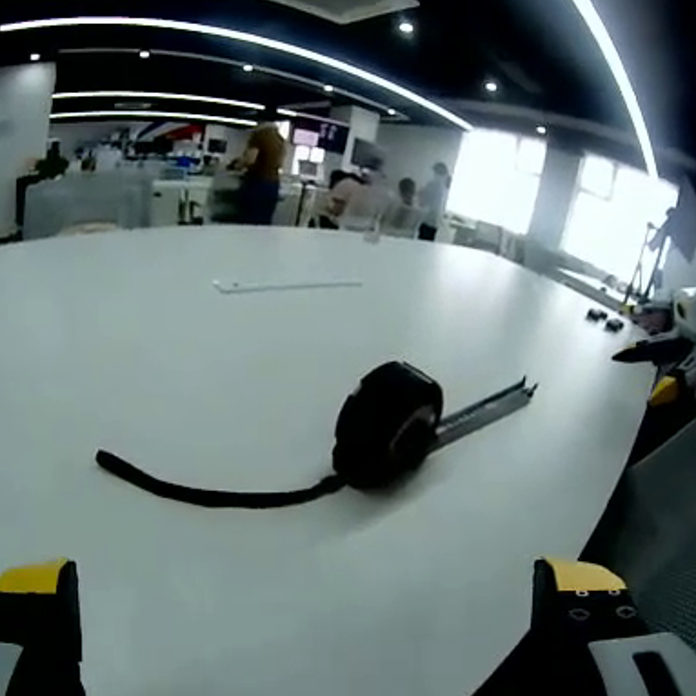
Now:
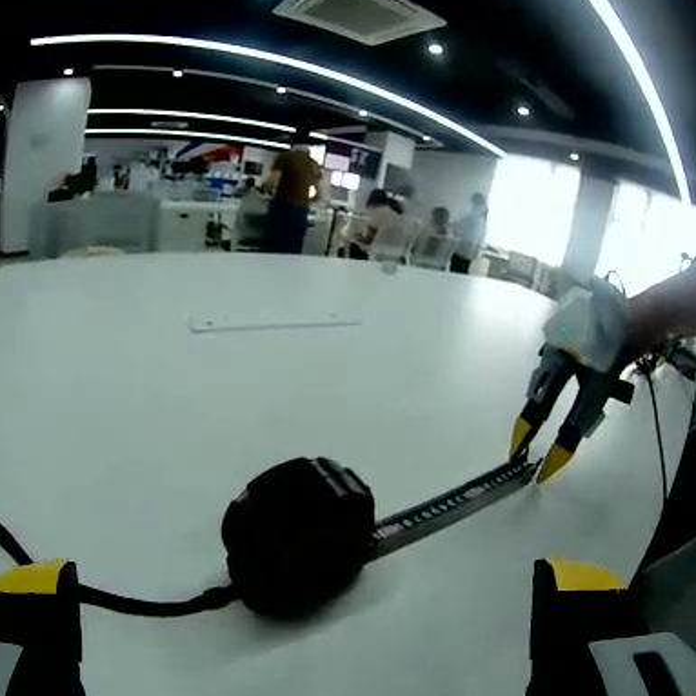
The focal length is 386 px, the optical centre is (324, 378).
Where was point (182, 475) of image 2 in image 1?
[264, 401]
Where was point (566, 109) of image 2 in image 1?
[534, 86]
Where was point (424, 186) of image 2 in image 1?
[390, 158]
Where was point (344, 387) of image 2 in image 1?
[368, 334]
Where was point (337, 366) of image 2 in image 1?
[356, 317]
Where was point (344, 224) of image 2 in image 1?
[310, 197]
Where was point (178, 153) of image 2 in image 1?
[140, 133]
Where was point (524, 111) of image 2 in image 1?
[492, 87]
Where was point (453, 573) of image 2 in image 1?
[490, 461]
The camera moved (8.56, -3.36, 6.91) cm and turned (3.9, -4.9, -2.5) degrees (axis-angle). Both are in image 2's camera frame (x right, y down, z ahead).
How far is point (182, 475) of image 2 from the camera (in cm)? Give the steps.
Match in image 1: (264, 401)
Lens distortion: too large to triangulate
Depth by eye ≈ 28.5 cm
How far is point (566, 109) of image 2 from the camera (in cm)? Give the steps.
Match in image 1: (534, 86)
Lens distortion: too large to triangulate
Depth by eye ≈ 315.8 cm
